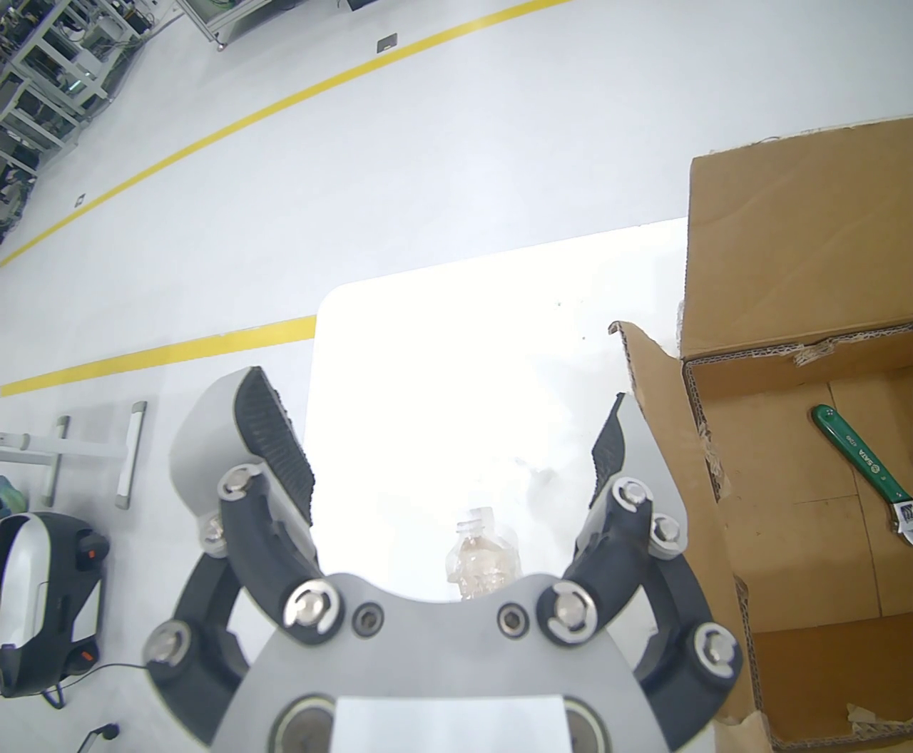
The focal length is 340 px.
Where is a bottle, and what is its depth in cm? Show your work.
Position in the image: (483, 563)
Opposite edges: (446, 559), (515, 544)
Span in the image = sqrt((515 - 446)^2 + (559 - 544)^2) = 71 px
Physical span: about 8.1 cm
Distance from the camera = focal length * physical span / span in the image = 340 * 8.1 / 71 = 38.8 cm
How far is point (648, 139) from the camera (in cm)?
111.6
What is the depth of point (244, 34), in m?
2.229
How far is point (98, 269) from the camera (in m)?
2.009
